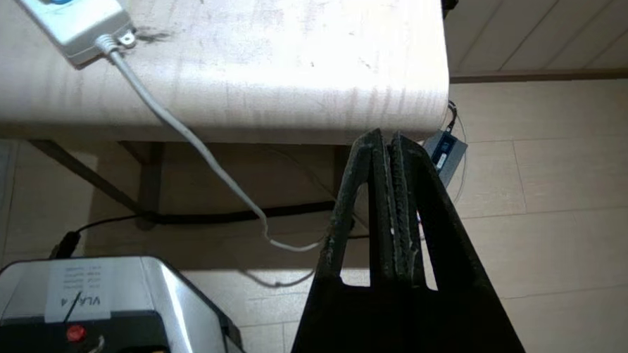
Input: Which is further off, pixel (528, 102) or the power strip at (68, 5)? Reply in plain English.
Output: Pixel (528, 102) is further away.
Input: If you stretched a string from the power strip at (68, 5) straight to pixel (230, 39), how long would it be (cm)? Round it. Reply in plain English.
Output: Close to 11 cm.
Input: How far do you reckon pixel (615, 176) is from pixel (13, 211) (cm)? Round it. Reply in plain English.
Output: I get 144 cm.
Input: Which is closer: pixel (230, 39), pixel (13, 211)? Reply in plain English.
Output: Pixel (230, 39), I think.
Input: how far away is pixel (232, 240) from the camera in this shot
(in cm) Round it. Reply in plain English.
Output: I'd say 102 cm.
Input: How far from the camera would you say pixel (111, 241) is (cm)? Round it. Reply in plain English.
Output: Estimated at 101 cm.
